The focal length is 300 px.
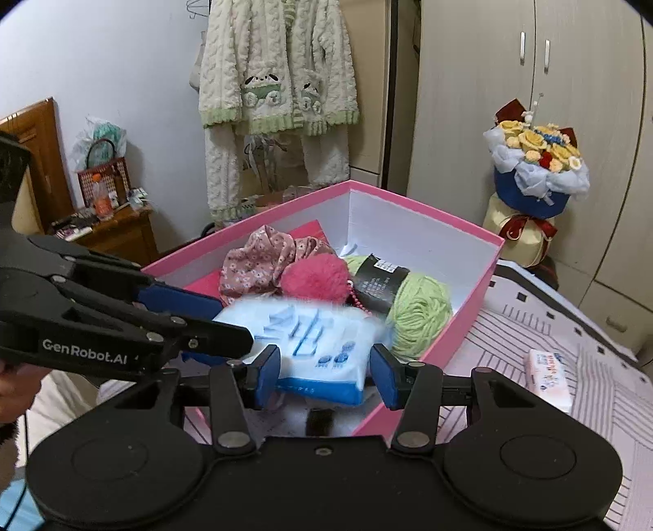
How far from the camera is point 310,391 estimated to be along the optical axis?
0.463ft

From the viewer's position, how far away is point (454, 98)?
720 mm

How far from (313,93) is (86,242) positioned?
0.942 m

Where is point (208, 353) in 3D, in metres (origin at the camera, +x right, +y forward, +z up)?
(-0.057, 0.143, -0.035)

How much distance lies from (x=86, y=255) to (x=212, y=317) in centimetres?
9.6

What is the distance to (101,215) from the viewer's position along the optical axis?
87.6 centimetres

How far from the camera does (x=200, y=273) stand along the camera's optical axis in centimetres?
26.6

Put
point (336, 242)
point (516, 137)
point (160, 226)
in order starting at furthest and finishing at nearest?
point (160, 226) > point (516, 137) > point (336, 242)

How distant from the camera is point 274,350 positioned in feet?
0.429

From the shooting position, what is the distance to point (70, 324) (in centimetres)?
7.7

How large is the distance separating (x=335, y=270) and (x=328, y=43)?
98.3cm

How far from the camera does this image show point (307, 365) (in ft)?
0.480

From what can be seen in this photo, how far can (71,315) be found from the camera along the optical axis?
8.5 centimetres

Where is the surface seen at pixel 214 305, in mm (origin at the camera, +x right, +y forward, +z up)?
(-72, 191, -14)

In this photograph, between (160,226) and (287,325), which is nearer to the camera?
(287,325)

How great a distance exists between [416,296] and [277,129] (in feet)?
2.663

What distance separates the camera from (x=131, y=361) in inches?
3.81

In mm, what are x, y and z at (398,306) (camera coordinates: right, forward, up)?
(65, 256, -20)

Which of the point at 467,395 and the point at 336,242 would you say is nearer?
the point at 467,395

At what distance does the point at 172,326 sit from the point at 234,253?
139 millimetres

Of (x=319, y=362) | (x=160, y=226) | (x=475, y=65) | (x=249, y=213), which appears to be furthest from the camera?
(x=160, y=226)

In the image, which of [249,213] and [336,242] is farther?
[249,213]

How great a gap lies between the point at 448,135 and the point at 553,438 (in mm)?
956
